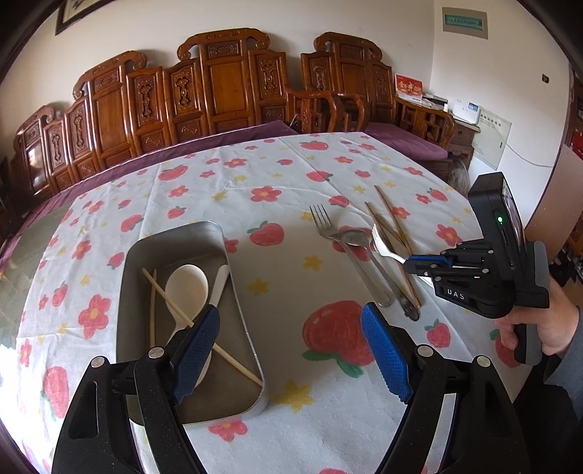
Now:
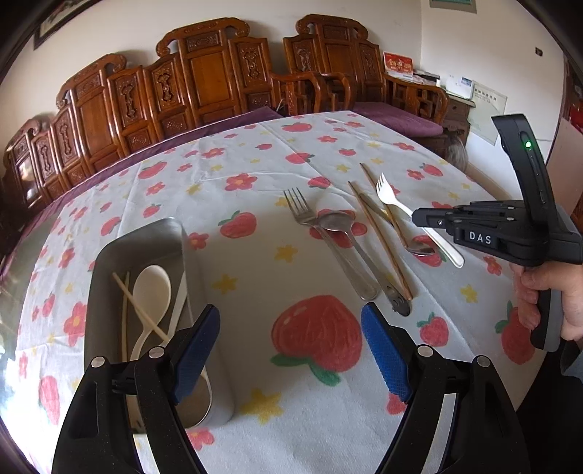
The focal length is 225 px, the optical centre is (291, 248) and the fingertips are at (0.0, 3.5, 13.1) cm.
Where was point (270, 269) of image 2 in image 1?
[299, 275]
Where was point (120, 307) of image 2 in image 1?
[147, 303]
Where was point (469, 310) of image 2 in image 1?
[468, 320]
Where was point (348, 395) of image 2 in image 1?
[369, 385]
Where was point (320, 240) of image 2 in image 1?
[342, 253]
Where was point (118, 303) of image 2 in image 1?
[146, 298]
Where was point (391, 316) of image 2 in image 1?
[401, 320]
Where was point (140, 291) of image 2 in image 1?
[173, 288]
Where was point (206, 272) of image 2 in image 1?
[239, 275]
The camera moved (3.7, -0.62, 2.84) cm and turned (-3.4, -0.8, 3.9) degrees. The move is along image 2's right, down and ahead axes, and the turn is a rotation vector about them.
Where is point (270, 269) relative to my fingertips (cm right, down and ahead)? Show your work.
Match in image 1: (299, 275)
Lens distortion: small
Corrected for the turn = (299, 275) rotated by (3.4, 0.8, -3.9) degrees = (303, 261)
Disparity in x = 303 - 270 = 33 px
Pixels from centre = 303 - 291 = 12 px
Depth = (focal length * move right - pixels from centre * move ahead) / disparity = (225 * 3.7 - 12 * 2.84) / 33 = (832.5 - 34.08) / 33 = 798.42 / 33 = 24.2 cm
Right of the camera = (x - centre x) * depth / focal length = (270 - 291) * 24.2 / 225 = -2.3 cm
Down from the camera = (y - centre y) * depth / focal length = (269 - 248) * 24.2 / 225 = 2.3 cm
Offset = (right, down, depth) - fingertips = (-2.3, 2.3, 24.2) - (0.0, 3.5, 13.1) = (-2.3, -1.2, 11.1) cm
Is that point where the fingertips would close? no
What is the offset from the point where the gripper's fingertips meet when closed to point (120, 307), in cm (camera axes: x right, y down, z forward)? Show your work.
Match in image 1: (147, 303)
Lens distortion: too large to triangulate
Depth by eye ~ 19.6 cm
Right of the camera ~ -19.7 cm
Down from the camera ~ 6.9 cm
Offset = (right, down, depth) - fingertips = (-19.7, 6.9, 19.6) - (0.0, 3.5, 13.1) = (-19.7, 3.4, 6.5) cm
Is that point where the fingertips would close? no
